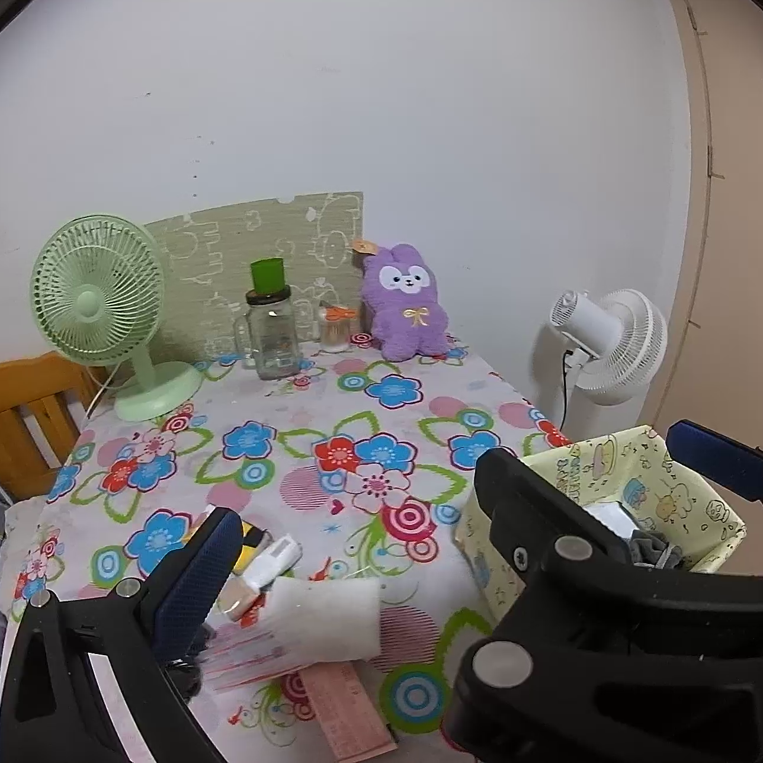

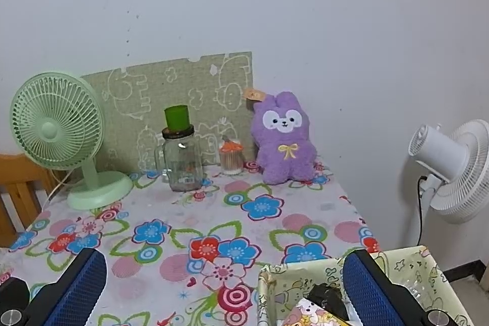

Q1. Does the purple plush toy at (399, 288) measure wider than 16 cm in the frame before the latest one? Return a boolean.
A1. False

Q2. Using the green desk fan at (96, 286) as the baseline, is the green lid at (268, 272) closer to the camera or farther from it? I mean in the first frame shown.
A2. farther

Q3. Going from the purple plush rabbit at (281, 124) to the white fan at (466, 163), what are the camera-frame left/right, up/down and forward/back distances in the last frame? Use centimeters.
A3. 48.4 right / 8.7 down / 7.9 back

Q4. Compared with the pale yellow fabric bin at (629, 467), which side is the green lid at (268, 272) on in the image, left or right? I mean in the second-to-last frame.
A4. left

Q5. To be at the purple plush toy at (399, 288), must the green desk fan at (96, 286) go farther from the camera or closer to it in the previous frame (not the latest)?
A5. farther

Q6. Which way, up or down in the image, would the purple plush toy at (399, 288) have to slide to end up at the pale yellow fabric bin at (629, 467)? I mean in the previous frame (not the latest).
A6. down

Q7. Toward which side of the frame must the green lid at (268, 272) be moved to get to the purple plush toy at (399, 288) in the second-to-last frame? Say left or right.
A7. right

